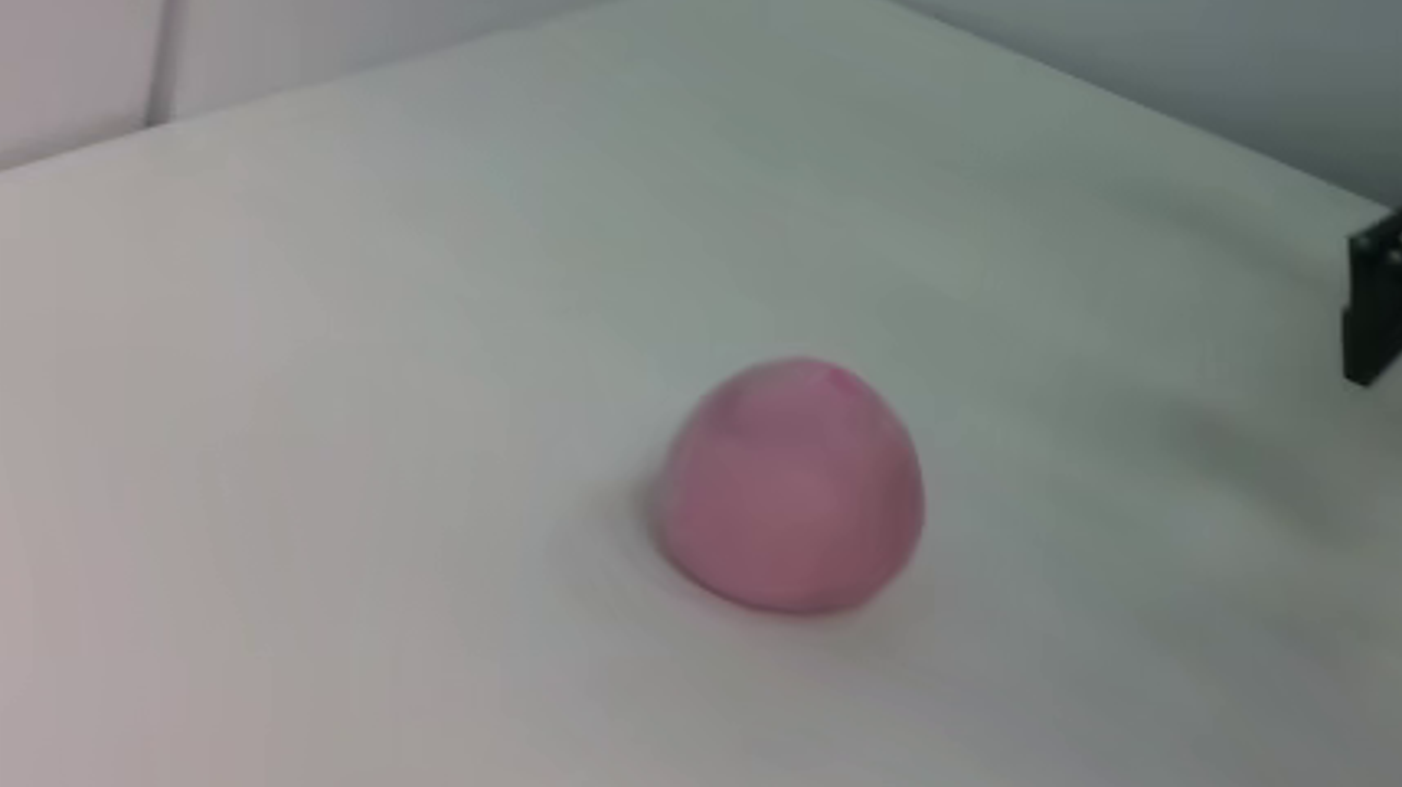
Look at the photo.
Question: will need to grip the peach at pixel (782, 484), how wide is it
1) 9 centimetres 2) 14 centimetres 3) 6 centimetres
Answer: 3

